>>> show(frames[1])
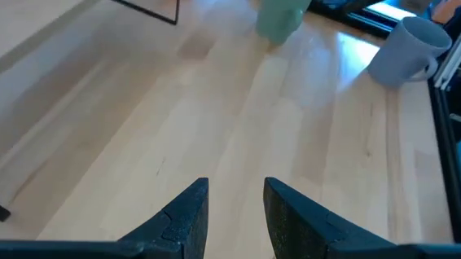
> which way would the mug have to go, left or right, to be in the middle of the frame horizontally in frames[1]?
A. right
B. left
B
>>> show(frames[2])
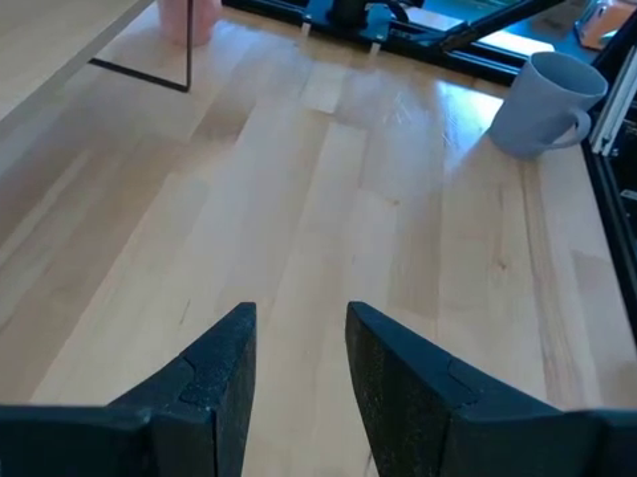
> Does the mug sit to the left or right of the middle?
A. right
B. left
A
